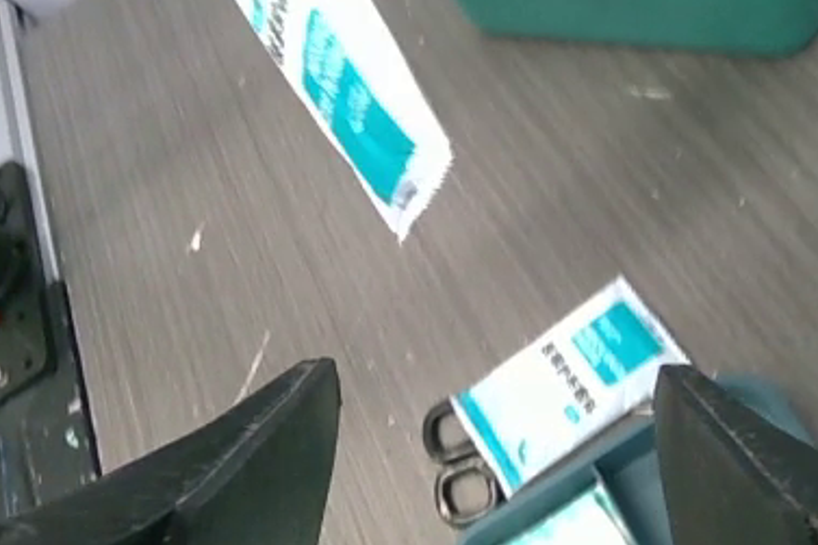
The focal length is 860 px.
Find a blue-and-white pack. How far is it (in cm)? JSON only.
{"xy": [593, 365], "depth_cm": 38.9}
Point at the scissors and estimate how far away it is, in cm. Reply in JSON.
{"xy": [458, 461], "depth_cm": 39.8}
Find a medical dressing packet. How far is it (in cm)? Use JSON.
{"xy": [313, 16], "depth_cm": 15.7}
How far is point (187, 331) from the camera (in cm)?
50.3
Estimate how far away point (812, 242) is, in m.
0.380
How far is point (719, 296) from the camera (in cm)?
38.6
